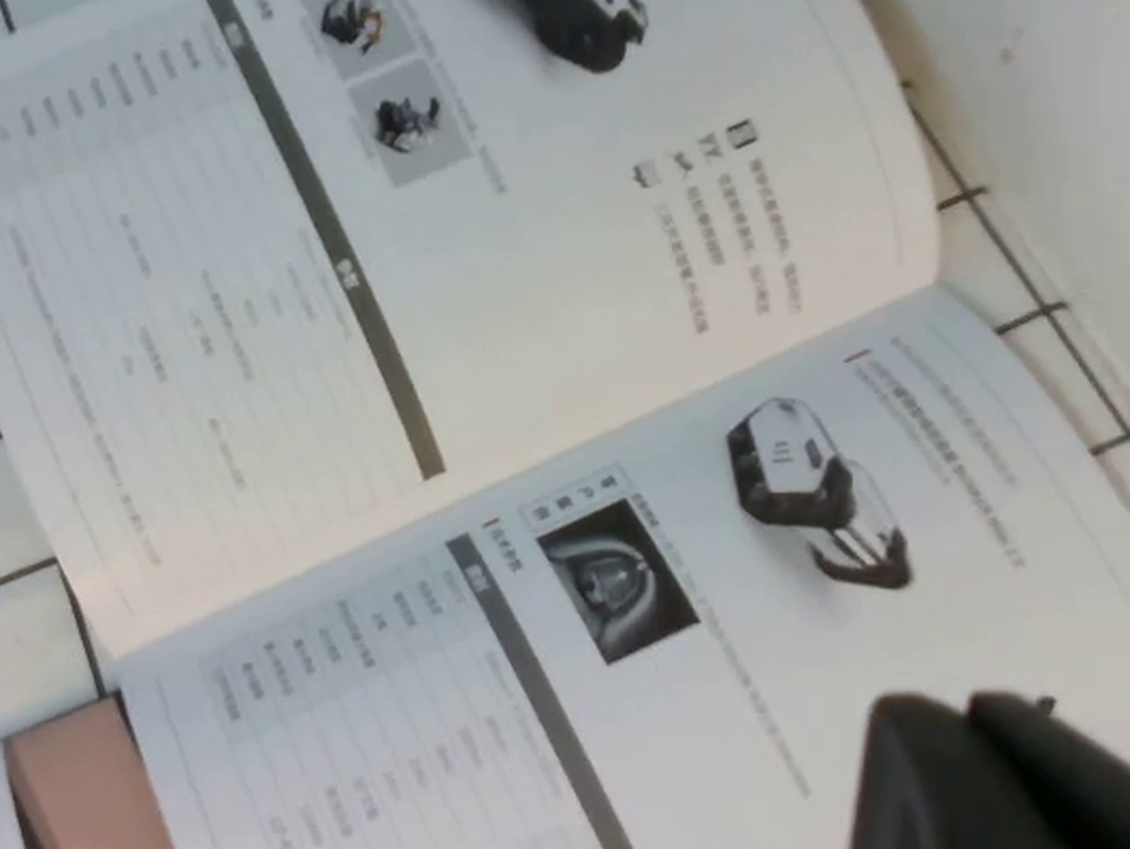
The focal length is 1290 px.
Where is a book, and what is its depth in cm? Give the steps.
Pixel: (517, 438)
Edges: (90, 618), (935, 274)
Size in the image = √((935 - 90)² + (618 - 274)²) = 912 px
Physical size ≈ 29.6 cm
Depth = focal length · physical size / size in the image = 1290 · 29.6 / 912 = 41.9 cm
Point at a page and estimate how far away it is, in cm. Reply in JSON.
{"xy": [312, 252], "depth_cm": 40.5}
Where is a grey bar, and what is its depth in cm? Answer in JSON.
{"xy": [256, 75], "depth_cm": 43.3}
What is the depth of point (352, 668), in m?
0.386
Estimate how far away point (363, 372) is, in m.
0.394
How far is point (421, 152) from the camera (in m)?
0.418
